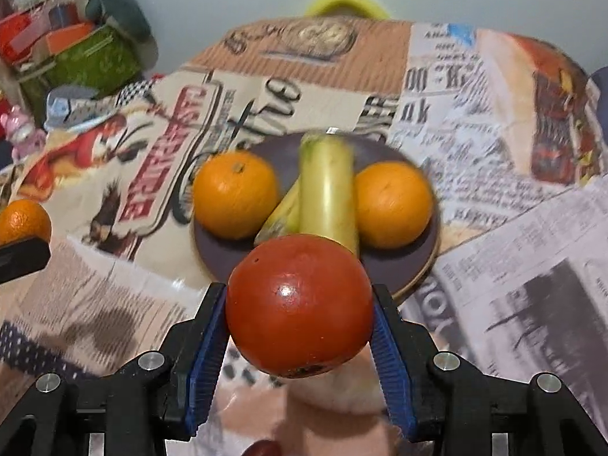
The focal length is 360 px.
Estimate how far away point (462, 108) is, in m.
0.38
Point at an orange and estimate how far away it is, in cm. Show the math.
Location: (236, 188)
Edges: (207, 229), (260, 158)
Size in the image = sqrt((260 - 207)**2 + (229 - 158)**2) = 89 px
Actual size ~ 6.6 cm
Depth = focal length * actual size / size in the image = 360 * 6.6 / 89 = 26.7 cm
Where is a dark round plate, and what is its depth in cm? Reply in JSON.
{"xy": [399, 268], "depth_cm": 23.6}
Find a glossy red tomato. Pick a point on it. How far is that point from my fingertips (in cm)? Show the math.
Where the fingertips would meet: pixel (298, 306), depth ~ 12.9 cm
Glossy red tomato: pixel (300, 297), depth ~ 9.7 cm
Forward = object depth - fingertip depth = 9.7 - 12.9 = -3.2 cm
Right of the fingertips ~ 0.0 cm
Down from the fingertips ~ -1.2 cm
Straight-line distance = sqrt(forward**2 + right**2 + down**2) = sqrt((-3.2)**2 + 0.0**2 + (-1.2)**2) = 3.4 cm
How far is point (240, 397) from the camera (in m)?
0.19
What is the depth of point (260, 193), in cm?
25.0
